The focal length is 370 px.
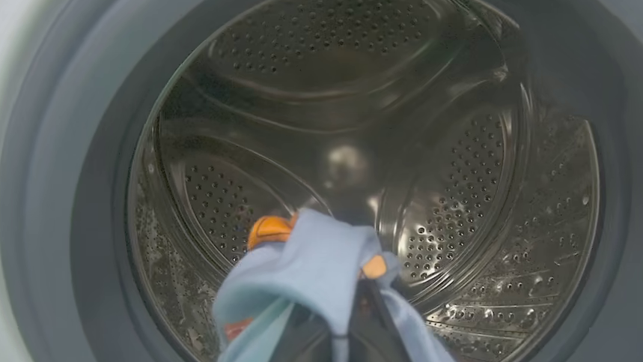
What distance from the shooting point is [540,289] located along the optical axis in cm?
41.9

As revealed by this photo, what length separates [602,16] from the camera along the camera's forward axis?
0.137 meters

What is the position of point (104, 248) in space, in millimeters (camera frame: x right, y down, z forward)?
(-111, 35, 192)

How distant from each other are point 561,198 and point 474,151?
0.135 metres

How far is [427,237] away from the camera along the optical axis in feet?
1.834

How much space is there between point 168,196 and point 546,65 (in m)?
0.466

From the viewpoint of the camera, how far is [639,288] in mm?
185

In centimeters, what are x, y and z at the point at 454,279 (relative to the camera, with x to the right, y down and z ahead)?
(21.4, 15.7, 56.0)

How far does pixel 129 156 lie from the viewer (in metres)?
0.210

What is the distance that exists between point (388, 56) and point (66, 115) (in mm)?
409

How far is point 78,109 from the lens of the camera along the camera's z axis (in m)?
0.141

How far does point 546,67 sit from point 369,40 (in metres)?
0.311

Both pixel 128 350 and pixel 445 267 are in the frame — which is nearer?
pixel 128 350

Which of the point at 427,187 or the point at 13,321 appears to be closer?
the point at 13,321

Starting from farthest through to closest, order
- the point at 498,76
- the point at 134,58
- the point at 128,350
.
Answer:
the point at 498,76 > the point at 128,350 > the point at 134,58

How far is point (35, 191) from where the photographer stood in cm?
14.6

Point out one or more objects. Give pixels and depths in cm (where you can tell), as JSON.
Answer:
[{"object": "light blue garment", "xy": [312, 267]}, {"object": "steel drum", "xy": [357, 132], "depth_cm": 50.4}]

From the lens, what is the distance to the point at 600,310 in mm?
212
